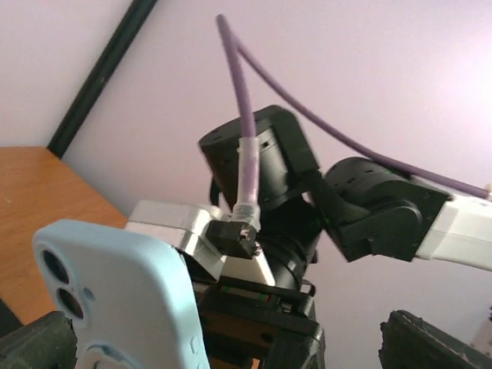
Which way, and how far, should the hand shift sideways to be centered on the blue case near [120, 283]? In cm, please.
Left by 3.3 cm.
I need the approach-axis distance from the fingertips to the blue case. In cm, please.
1.3 cm.
